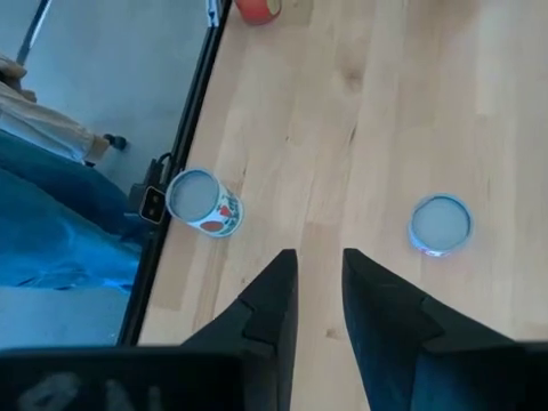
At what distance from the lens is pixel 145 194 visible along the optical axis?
482 millimetres

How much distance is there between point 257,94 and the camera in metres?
0.548

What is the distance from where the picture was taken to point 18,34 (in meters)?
1.933

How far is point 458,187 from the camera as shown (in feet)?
1.396

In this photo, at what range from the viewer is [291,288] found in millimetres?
77

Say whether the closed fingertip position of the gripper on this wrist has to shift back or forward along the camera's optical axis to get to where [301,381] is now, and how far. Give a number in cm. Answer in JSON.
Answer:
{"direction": "forward", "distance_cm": 30.3}

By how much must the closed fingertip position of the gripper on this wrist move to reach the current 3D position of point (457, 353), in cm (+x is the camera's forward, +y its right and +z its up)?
(-5.7, 1.2, -0.3)

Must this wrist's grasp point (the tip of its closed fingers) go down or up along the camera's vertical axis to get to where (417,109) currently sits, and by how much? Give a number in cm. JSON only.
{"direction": "up", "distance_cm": 14.3}

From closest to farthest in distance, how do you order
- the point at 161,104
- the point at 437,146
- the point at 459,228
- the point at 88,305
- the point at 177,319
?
the point at 459,228 → the point at 437,146 → the point at 177,319 → the point at 88,305 → the point at 161,104

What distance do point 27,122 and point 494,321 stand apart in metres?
1.243

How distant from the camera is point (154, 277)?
511 mm

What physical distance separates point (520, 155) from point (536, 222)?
80 mm

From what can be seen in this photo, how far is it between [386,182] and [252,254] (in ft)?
0.627

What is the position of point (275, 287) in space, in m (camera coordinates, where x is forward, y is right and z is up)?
(0.077, 0.000, -0.017)

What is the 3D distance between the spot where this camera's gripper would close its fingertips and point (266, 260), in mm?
362

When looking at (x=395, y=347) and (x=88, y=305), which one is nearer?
(x=395, y=347)

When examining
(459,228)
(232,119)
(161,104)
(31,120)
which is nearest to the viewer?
(459,228)

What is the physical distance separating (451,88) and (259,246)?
320mm

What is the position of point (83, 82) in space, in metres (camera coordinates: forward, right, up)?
(1.774, -0.905, 0.585)

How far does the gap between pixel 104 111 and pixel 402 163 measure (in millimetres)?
1576

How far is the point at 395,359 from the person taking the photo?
7.1 centimetres

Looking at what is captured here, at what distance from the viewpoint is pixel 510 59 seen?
0.453 meters

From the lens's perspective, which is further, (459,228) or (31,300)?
(31,300)

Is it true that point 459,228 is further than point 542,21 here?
No

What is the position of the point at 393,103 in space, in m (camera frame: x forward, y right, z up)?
(0.481, 0.158, 0.135)

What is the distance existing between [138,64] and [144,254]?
1457mm

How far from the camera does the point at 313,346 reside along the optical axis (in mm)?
420
